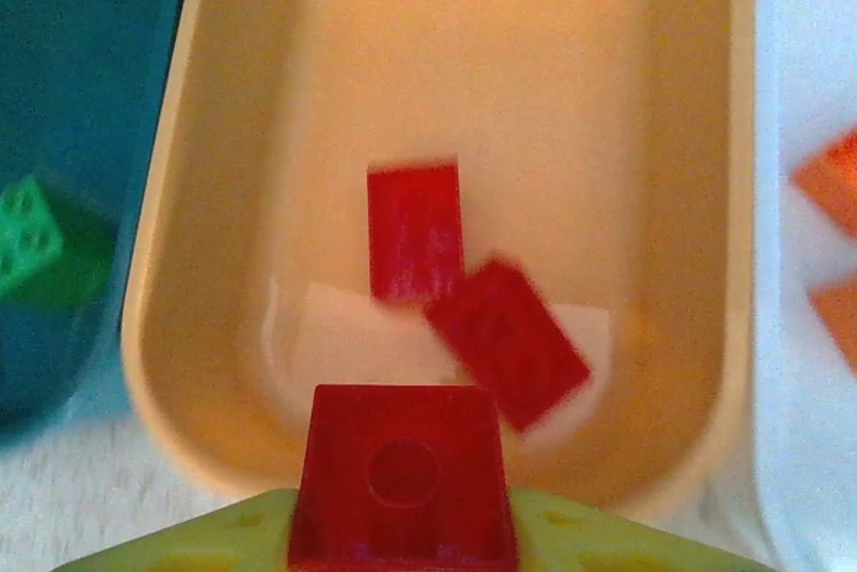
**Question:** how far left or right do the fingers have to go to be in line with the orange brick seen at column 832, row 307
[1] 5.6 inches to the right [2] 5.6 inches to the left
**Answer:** 1

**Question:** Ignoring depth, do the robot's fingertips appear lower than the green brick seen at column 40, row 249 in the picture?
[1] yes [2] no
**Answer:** 1

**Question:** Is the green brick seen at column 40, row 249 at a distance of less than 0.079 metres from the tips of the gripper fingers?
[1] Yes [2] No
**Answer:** 2

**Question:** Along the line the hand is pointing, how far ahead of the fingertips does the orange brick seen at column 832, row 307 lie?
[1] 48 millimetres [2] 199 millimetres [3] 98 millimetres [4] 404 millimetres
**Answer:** 3

